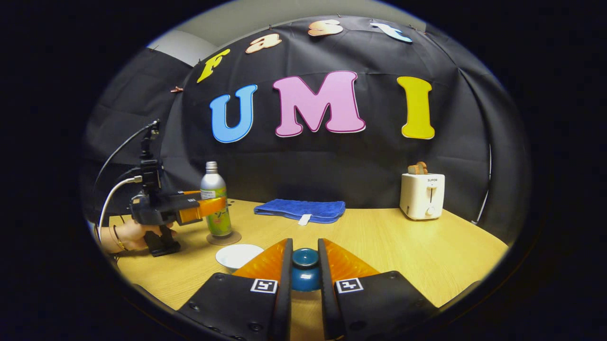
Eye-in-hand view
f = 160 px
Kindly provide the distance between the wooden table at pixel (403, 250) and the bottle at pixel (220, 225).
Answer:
about 42.9 centimetres
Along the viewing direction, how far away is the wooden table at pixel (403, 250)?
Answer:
about 23.5 centimetres
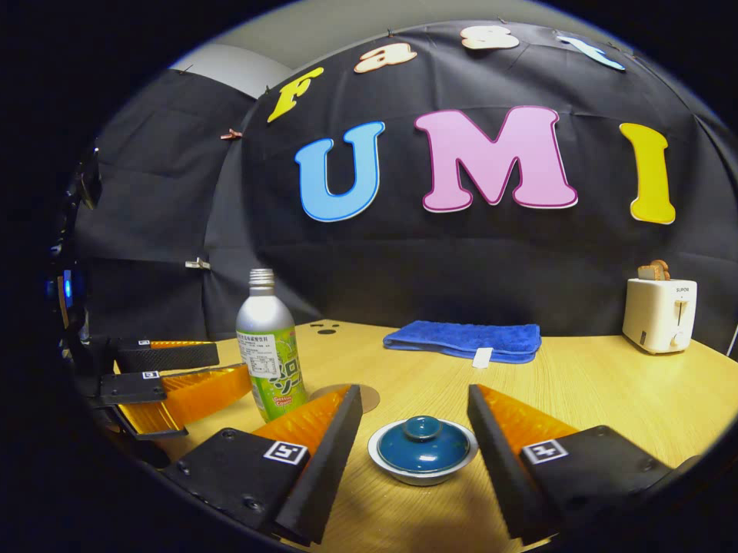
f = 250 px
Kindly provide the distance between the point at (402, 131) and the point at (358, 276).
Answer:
about 50.7 centimetres
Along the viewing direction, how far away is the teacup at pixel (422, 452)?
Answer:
about 12.5 centimetres
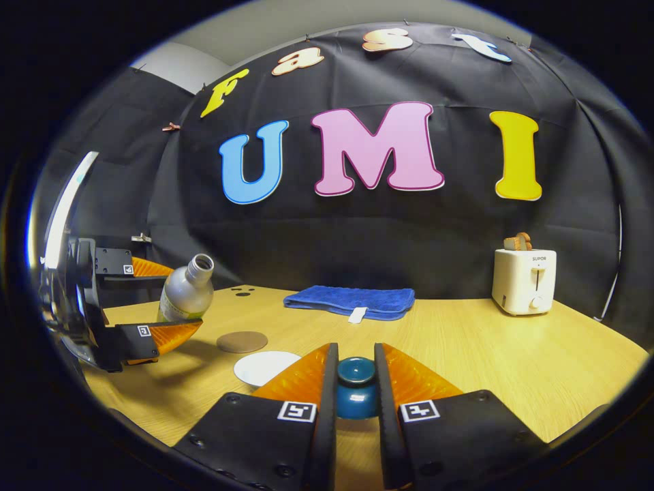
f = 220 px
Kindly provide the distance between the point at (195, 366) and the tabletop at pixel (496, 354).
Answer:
about 47.4 centimetres
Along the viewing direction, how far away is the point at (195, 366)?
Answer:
about 25.3 centimetres
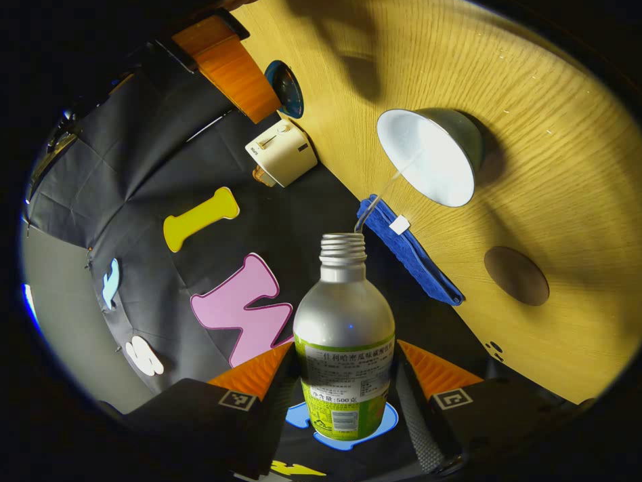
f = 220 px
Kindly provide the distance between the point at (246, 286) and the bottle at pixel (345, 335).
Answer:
about 51.9 centimetres
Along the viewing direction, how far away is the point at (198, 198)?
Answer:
about 63.1 centimetres
